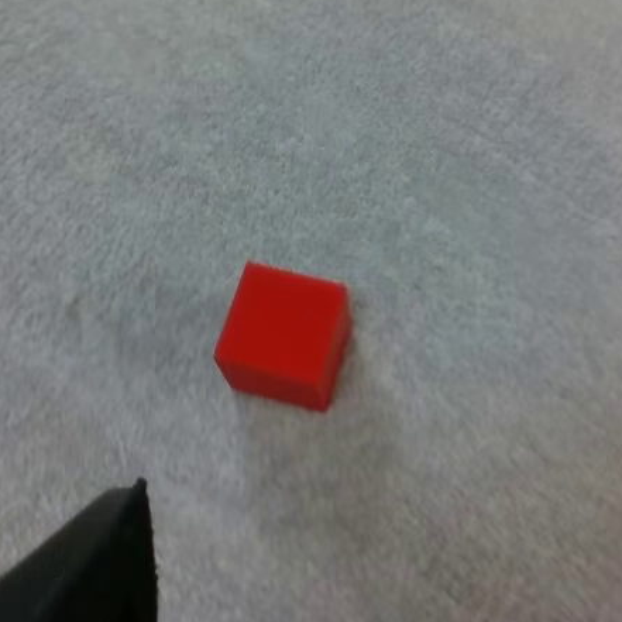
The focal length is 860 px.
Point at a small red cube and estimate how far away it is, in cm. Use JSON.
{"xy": [281, 346], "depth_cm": 30.6}
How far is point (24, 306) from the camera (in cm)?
36.1
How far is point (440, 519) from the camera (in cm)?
32.2
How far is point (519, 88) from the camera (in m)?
0.398
